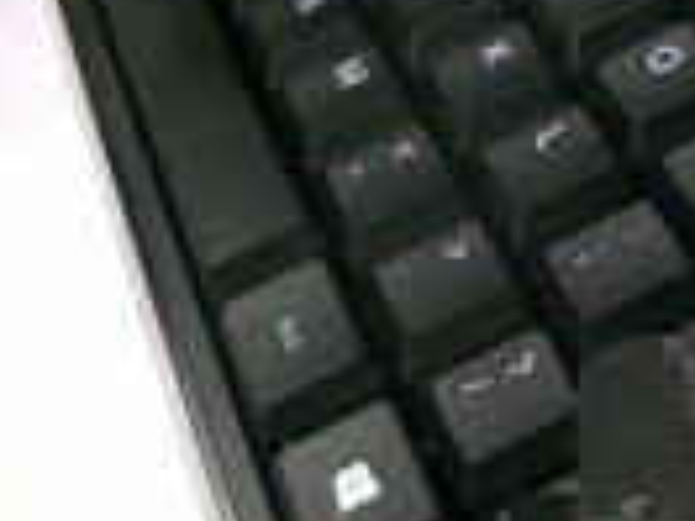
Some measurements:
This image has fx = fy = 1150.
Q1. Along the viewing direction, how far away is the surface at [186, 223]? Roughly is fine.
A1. 16 cm

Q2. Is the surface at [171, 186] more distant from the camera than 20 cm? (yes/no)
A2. no

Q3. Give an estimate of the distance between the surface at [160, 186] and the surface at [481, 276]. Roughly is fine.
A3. 6 cm

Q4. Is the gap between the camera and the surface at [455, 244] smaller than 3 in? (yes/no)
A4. no

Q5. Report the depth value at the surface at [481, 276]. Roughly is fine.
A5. 14 cm

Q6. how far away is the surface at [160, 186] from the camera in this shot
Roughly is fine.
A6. 17 cm

